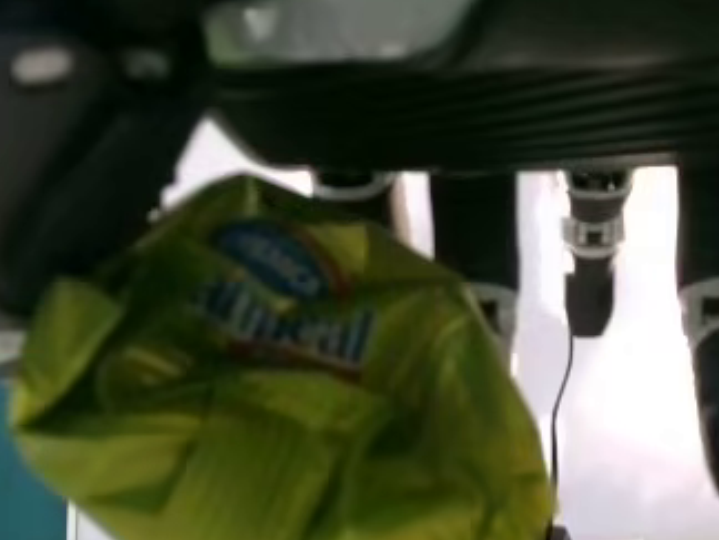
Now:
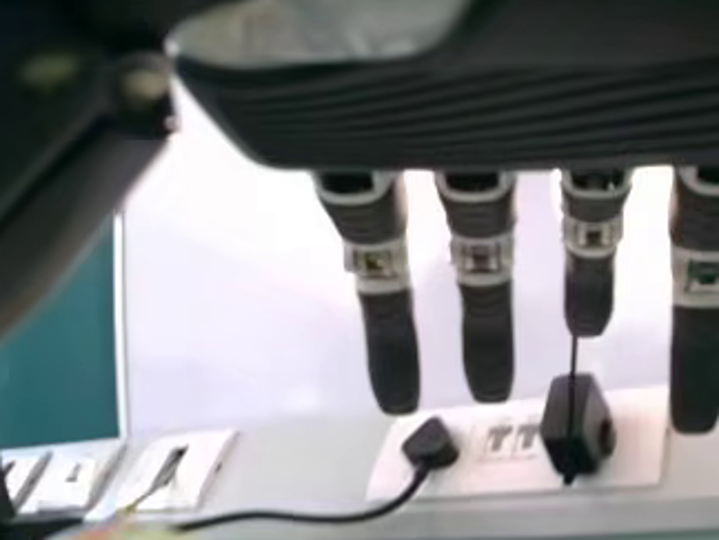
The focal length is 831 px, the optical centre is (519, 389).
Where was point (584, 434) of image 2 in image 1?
out of view
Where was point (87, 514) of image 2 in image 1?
out of view
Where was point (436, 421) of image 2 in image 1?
out of view
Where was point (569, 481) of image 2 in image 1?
out of view
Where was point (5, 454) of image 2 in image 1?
out of view
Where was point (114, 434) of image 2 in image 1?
out of view
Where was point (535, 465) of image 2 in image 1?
out of view
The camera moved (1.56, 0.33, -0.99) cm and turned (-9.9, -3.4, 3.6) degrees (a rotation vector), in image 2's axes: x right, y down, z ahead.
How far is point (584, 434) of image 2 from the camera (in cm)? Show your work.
Match in image 1: out of view, so can't triangulate
Depth ≈ 49.7 cm
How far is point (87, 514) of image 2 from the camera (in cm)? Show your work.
Match in image 1: out of view, so can't triangulate
Depth ≈ 71.8 cm
